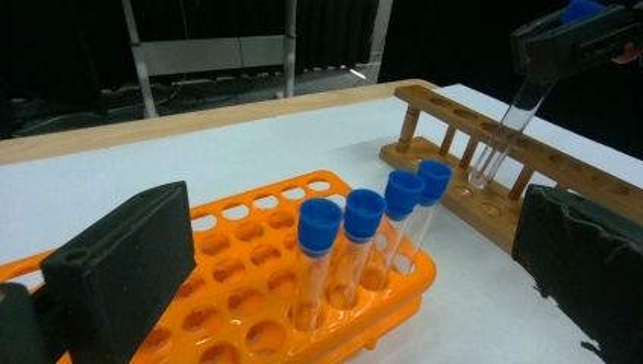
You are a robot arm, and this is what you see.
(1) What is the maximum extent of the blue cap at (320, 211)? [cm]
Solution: 2.3 cm
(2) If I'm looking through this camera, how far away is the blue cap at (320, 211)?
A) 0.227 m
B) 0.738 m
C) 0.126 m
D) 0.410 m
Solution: C
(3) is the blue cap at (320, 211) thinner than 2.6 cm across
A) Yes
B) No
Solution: A
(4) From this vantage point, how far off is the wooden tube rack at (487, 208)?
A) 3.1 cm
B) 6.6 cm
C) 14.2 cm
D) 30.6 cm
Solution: D
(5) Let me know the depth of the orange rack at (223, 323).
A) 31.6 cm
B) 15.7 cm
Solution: B
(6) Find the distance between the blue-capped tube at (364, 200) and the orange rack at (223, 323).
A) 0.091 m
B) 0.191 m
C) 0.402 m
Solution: A
